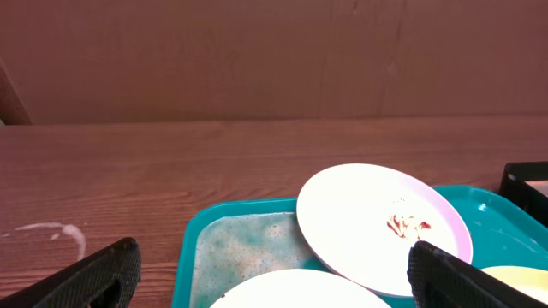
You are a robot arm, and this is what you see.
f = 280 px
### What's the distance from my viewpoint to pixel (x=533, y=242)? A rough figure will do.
approximately 318 mm

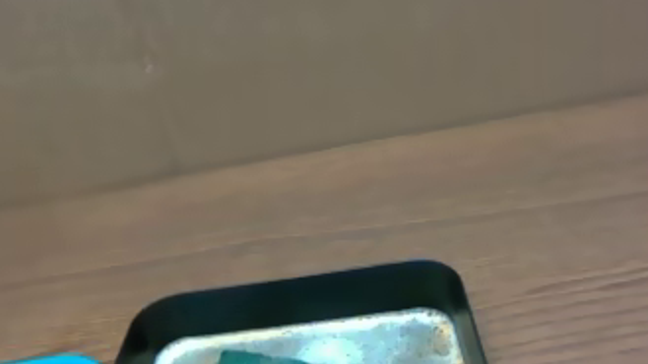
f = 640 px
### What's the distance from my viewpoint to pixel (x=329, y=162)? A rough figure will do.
approximately 607 mm

